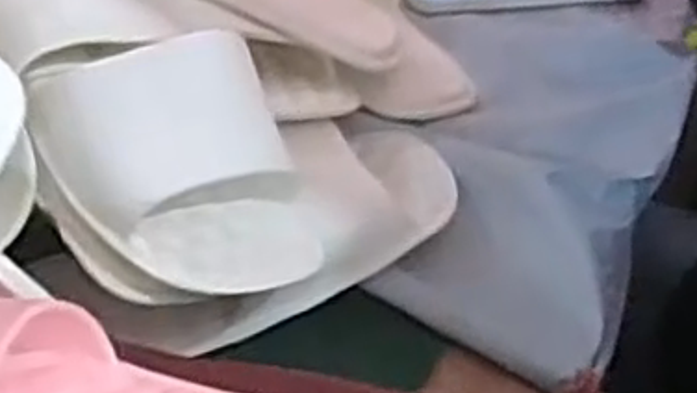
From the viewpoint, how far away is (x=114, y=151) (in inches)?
20.05

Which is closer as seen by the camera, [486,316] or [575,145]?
[486,316]

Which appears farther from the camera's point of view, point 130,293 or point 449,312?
point 449,312

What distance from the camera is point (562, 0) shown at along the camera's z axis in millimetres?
793

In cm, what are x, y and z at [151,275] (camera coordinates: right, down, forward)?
(-8.0, 3.2, 49.5)

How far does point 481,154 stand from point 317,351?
0.480 feet

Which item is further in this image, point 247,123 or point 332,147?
point 332,147

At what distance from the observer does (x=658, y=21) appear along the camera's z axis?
0.781m

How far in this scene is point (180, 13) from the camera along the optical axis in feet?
2.047

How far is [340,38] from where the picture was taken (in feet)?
2.195

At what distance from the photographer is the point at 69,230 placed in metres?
0.519

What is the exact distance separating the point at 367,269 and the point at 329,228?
0.027 meters

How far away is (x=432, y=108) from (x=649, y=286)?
241mm

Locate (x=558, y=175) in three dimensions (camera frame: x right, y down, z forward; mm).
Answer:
(112, -11, 621)

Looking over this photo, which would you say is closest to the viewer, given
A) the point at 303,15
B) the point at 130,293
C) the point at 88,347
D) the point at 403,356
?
the point at 88,347

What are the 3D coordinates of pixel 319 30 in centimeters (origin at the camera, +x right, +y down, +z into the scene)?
(-1.5, -9.3, 66.7)

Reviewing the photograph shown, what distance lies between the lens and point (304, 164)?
598 mm

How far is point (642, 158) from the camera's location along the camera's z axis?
67.9 cm

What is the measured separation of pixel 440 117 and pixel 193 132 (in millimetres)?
220

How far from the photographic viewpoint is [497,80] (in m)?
0.728

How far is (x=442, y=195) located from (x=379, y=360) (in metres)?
0.102

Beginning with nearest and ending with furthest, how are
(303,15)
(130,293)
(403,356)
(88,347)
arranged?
1. (88,347)
2. (130,293)
3. (403,356)
4. (303,15)

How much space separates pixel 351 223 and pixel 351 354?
63 mm
